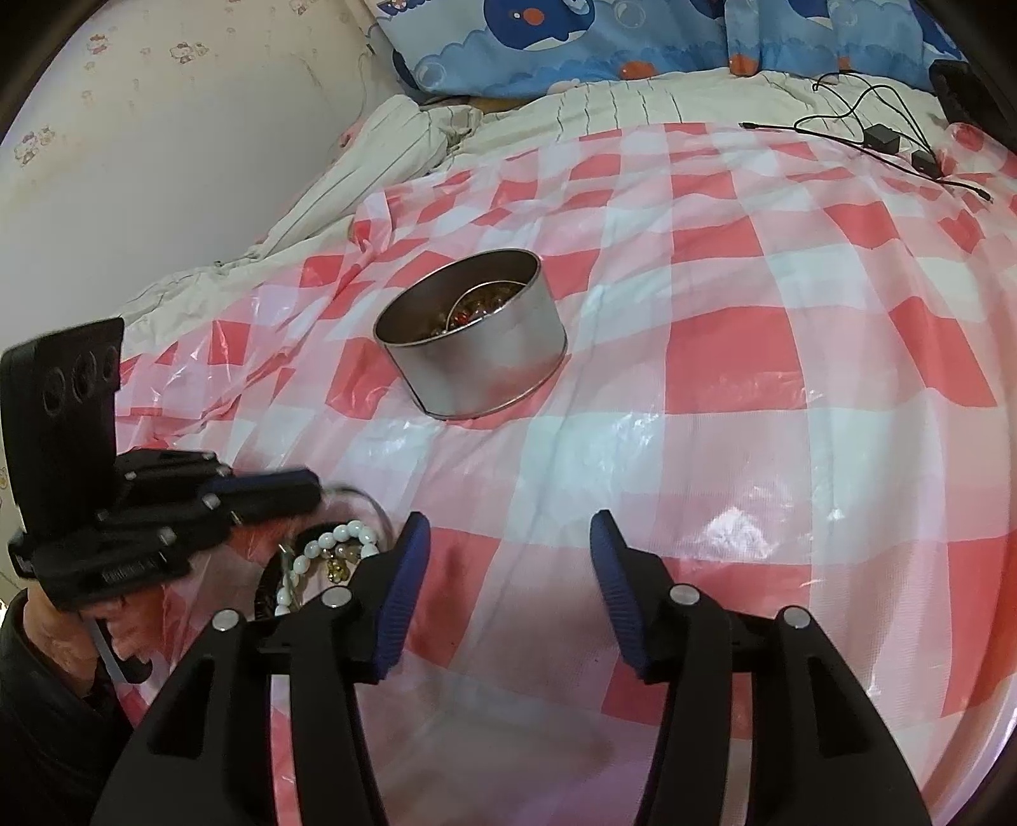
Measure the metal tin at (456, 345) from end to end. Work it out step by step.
Real span ≈ 8.5 cm
Edge pixels: (401, 373), (552, 298)
Apparent span = sqrt((552 - 401)^2 + (373 - 298)^2) = 169 px
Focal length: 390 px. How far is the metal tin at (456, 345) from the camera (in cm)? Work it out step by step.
Distance from the camera = focal length * real span / apparent span = 390 * 8.5 / 169 = 19.6 cm
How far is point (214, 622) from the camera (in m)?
0.059
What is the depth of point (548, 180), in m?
0.398
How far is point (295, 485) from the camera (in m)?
0.150
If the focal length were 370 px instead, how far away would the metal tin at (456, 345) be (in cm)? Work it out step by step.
Distance from the camera = focal length * real span / apparent span = 370 * 8.5 / 169 = 18.6 cm
